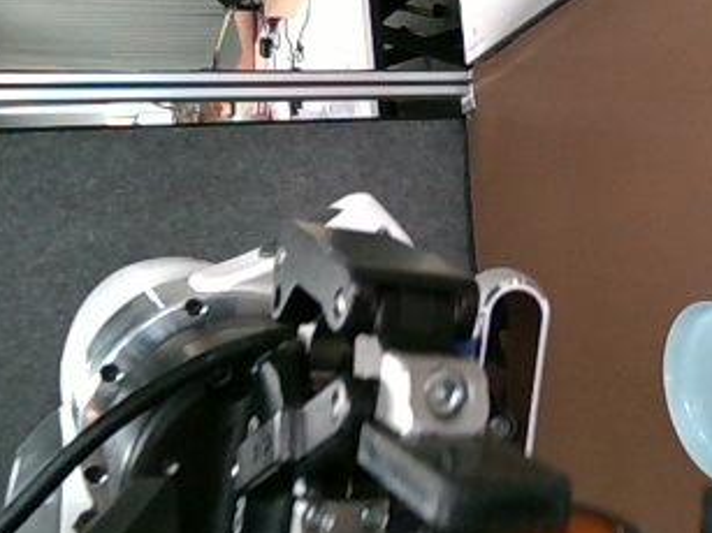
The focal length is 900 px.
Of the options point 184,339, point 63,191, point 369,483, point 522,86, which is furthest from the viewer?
point 63,191

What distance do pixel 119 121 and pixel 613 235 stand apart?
2.680 feet

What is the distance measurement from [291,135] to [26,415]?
563 millimetres

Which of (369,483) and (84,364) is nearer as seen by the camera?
(369,483)

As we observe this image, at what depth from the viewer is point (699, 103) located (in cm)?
88.1

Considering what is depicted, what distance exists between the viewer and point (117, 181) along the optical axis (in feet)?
4.703

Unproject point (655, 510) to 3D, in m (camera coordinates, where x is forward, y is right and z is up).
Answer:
(1.034, 0.349, -0.287)

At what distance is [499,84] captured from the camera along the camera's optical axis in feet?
4.494

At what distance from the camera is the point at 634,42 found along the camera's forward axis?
0.989 meters

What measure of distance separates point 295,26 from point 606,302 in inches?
79.16

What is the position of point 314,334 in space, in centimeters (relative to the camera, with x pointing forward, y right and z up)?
(21.6, -0.9, -1.6)

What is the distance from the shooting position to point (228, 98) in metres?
1.412

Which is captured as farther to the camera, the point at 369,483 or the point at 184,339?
the point at 184,339

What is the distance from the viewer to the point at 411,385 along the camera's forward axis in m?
0.174

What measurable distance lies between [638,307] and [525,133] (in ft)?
1.215

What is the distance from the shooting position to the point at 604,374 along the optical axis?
1.131 metres

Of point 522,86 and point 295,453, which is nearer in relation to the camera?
point 295,453

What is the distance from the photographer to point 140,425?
0.821ft

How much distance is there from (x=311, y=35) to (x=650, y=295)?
73.93 inches

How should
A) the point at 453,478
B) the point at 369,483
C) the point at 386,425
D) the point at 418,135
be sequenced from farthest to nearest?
the point at 418,135
the point at 369,483
the point at 386,425
the point at 453,478

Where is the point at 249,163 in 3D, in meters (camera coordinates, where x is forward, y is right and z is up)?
(1.471, -0.166, 0.167)

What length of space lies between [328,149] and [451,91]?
22.6 centimetres

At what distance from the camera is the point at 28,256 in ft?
4.625
